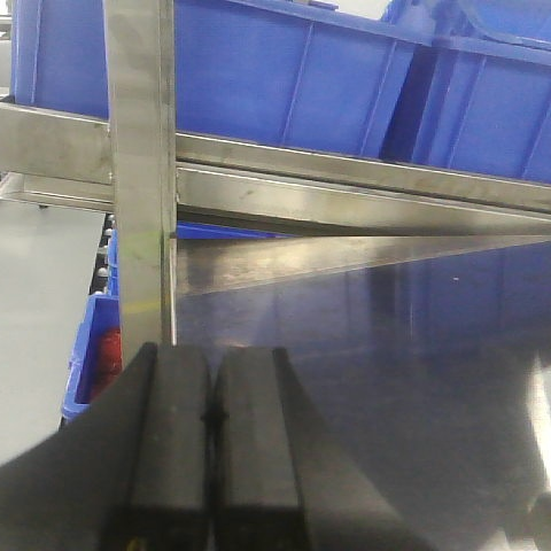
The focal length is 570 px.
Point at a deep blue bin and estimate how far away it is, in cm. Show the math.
Location: (490, 108)
Endpoints: (480, 173), (499, 43)
Apparent span = √((499 − 480)² + (173 − 43)²) = 131 px
Real span ≈ 15.0 cm
Distance = focal length × real span / apparent span = 570 × 15.0 / 131 = 65.3 cm
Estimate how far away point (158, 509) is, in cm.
7.1
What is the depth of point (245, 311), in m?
0.438
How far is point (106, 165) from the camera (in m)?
0.604
